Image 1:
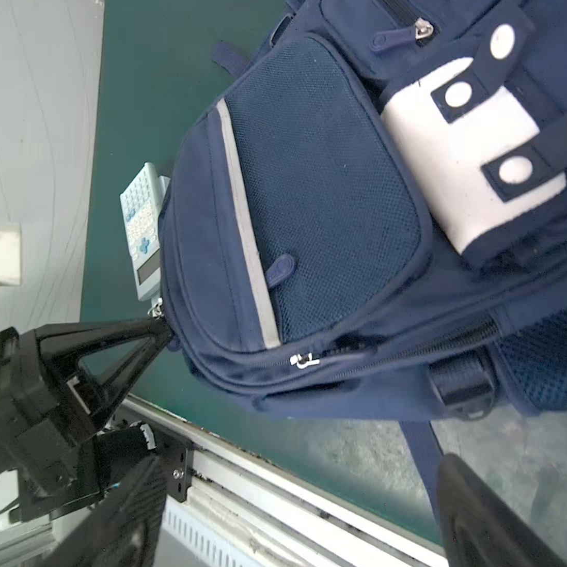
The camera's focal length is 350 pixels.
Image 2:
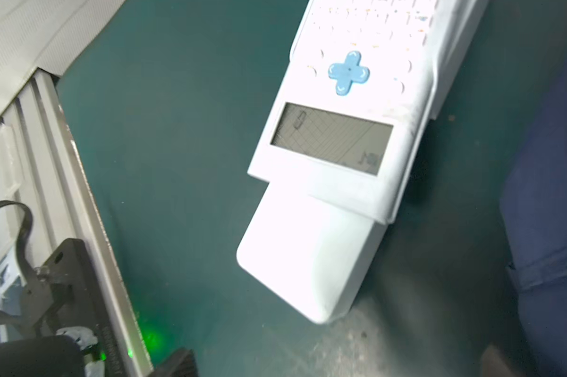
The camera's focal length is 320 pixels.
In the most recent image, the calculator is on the right.
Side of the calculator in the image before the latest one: left.
